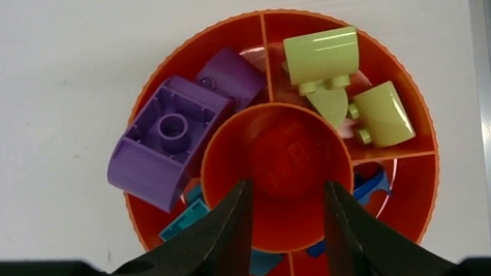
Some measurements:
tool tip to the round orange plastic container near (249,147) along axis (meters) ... 0.06
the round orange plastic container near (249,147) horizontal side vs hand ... left
